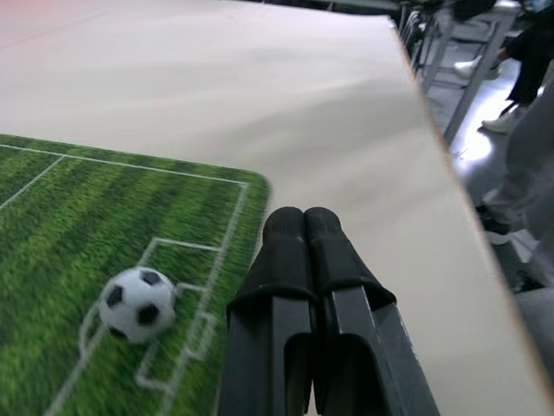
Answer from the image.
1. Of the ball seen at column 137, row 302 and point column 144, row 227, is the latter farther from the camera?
yes
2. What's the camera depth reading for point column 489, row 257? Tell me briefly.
15.9cm.
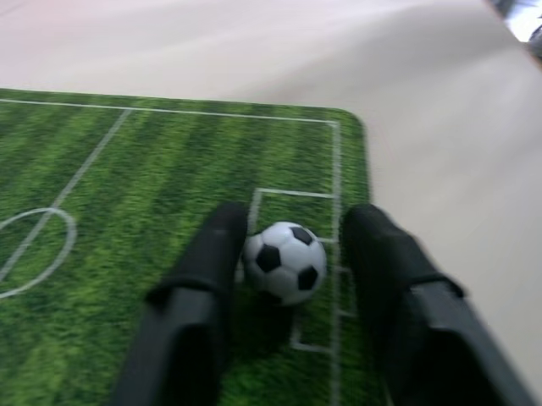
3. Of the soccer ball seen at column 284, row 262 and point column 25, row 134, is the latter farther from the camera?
yes
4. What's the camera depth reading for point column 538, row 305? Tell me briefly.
10.0cm.
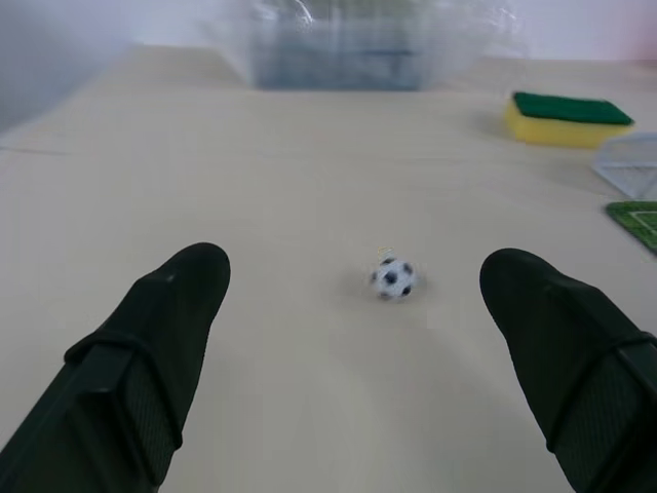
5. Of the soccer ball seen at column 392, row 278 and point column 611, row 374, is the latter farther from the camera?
no
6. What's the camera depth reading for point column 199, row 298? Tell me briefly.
8.6cm.
